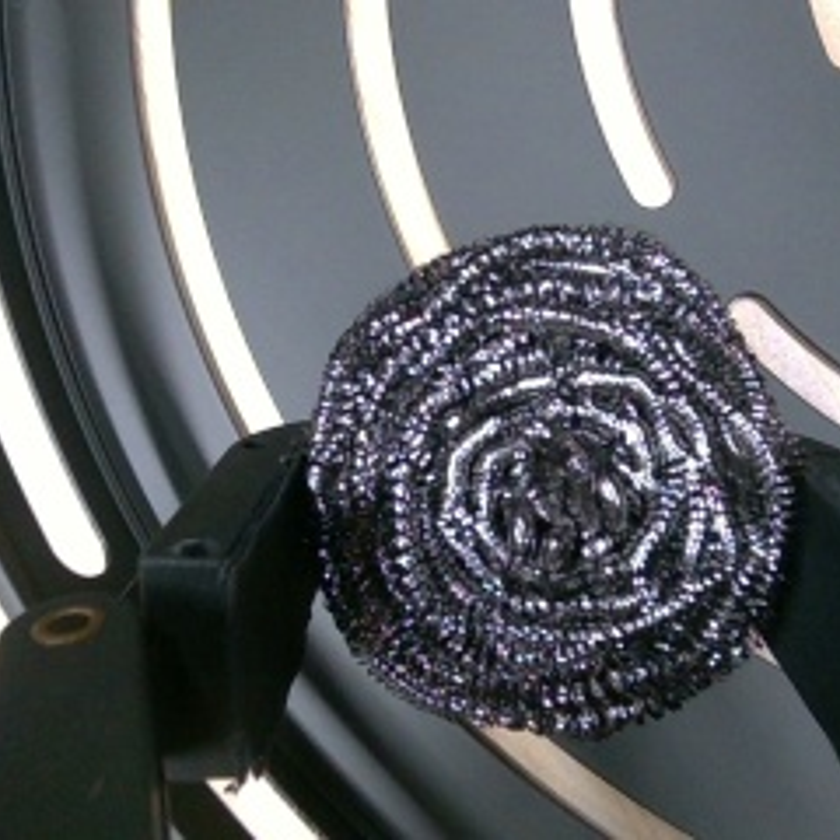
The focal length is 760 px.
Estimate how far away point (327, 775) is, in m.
0.132
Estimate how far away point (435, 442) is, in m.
0.072
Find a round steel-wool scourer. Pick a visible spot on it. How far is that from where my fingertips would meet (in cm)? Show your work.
Where the fingertips would meet: at (513, 478), depth ≈ 11.2 cm
Round steel-wool scourer: at (551, 446), depth ≈ 6.9 cm
Ahead = object depth - fingertip depth = 6.9 - 11.2 = -4.3 cm
Right of the fingertips ≈ 0.0 cm
Down from the fingertips ≈ -0.6 cm
Total distance = √(ahead² + right² + down²) = √((-4.3)² + 0.0² + (-0.6)²) = 4.3 cm
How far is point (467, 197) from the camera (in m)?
0.134
